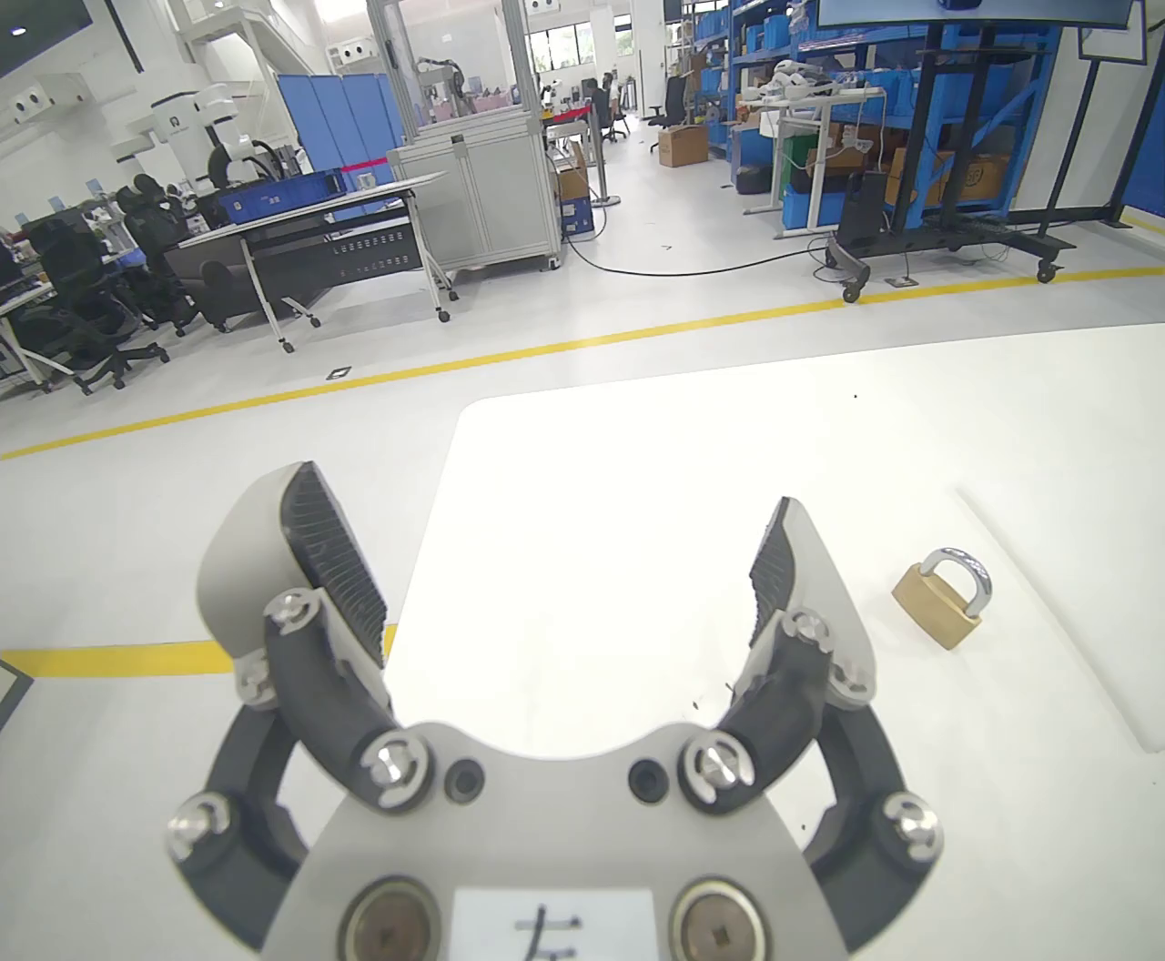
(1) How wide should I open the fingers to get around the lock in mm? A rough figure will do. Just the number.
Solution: 52
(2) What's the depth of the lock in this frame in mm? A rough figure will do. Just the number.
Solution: 245
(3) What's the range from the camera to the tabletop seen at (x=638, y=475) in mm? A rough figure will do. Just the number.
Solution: 394
